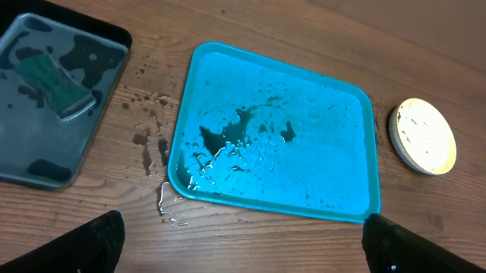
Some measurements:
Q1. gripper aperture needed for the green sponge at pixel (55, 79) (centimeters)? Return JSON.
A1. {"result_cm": 4.7}

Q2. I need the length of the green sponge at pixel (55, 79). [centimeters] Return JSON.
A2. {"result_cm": 11.4}

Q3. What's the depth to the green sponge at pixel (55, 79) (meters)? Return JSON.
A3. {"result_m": 0.371}

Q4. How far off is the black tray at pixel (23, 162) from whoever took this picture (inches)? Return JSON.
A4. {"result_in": 13.0}

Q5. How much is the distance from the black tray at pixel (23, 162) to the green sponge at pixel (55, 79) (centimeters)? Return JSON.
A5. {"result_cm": 13.0}

